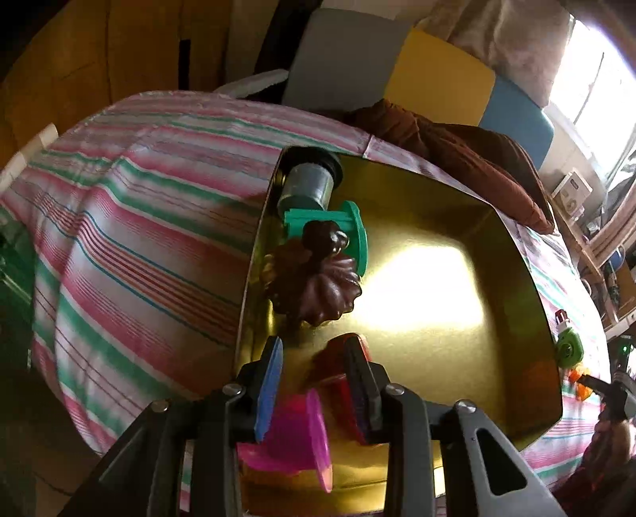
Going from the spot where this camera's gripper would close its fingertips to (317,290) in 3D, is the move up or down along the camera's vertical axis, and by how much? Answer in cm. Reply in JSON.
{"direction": "up", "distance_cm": 2.8}

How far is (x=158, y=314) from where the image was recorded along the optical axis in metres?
0.155

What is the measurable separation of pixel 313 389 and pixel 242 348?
0.065 metres

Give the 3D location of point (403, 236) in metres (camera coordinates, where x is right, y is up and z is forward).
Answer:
(0.098, 0.045, 0.250)

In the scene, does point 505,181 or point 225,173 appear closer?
point 225,173

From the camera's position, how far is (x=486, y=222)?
0.257 m

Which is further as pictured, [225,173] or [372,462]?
[225,173]

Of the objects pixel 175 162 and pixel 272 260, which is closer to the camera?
pixel 272 260

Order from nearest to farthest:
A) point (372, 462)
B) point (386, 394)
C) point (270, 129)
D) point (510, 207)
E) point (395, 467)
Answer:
point (395, 467)
point (386, 394)
point (372, 462)
point (270, 129)
point (510, 207)

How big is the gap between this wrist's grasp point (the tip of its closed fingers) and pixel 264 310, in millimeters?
53

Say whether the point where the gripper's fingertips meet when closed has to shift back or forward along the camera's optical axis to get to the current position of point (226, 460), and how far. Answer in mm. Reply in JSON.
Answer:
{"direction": "back", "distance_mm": 84}

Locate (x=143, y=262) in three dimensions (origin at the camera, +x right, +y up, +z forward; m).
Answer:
(-0.146, 0.013, 0.175)

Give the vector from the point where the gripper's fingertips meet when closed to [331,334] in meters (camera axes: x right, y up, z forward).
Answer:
(0.014, -0.007, 0.046)

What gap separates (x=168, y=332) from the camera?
150 mm

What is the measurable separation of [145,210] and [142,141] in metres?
0.186

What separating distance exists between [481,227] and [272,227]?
270 mm

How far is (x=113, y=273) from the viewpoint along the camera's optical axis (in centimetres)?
16.2

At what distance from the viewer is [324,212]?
0.183 meters

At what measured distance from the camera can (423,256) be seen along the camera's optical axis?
0.790 feet

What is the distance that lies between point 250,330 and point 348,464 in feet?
0.365

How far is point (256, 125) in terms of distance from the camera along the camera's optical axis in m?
0.333

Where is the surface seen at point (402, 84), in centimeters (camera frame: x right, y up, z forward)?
(32.3, 69.7, 63.7)

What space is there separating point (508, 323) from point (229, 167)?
374mm

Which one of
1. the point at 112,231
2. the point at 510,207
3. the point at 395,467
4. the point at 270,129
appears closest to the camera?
the point at 395,467

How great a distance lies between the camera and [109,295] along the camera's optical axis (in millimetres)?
151

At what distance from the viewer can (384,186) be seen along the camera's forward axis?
9.84 inches

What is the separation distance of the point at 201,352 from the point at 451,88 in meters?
1.034
